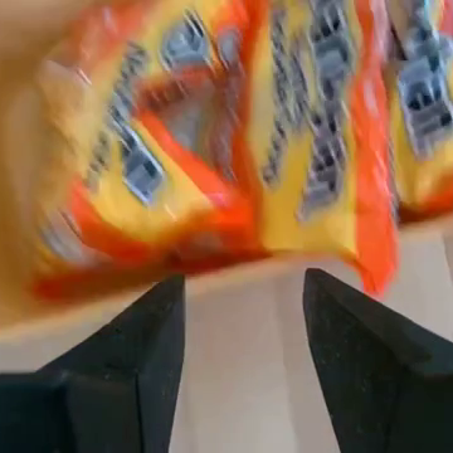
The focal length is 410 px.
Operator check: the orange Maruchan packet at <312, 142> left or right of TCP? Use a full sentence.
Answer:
In the photo, the orange Maruchan packet at <312, 142> is found to the right of the gripper.
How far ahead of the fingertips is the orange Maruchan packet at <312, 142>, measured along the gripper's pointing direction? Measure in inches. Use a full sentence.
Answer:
Moving straight along its axis, the tool tip reaches the level of the orange Maruchan packet at <312, 142> after 1.3 inches.
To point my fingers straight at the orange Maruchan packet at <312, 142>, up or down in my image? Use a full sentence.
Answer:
From the wrist cam's viewpoint, getting the tool on the orange Maruchan packet at <312, 142> means going up.
